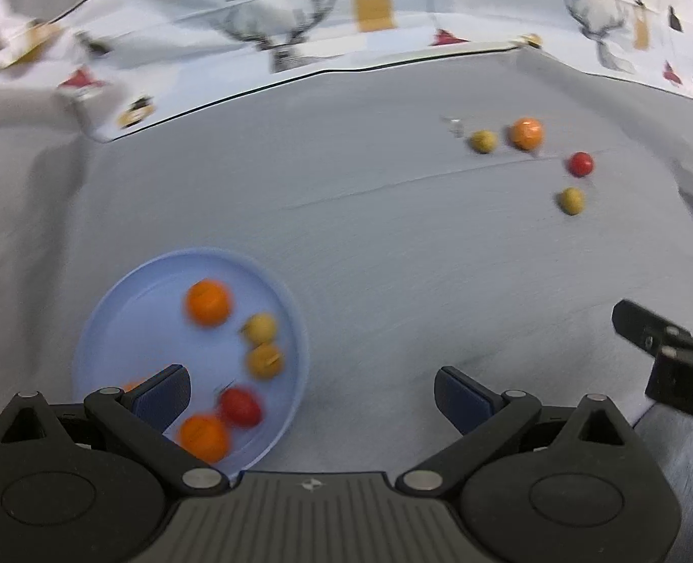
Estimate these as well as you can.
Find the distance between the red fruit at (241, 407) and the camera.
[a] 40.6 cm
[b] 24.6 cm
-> b
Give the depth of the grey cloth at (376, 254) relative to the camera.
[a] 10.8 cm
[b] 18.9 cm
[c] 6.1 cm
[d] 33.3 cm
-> d
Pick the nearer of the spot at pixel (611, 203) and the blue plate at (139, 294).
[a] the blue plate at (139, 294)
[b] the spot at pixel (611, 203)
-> a
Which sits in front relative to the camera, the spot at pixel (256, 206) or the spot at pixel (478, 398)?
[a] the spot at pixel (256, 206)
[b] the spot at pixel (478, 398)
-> b
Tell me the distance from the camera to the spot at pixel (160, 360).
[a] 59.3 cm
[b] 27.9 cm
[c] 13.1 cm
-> b
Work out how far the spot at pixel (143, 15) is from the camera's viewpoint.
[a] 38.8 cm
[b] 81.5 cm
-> a
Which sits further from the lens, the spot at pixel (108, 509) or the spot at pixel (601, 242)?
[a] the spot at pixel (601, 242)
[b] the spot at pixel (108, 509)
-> a
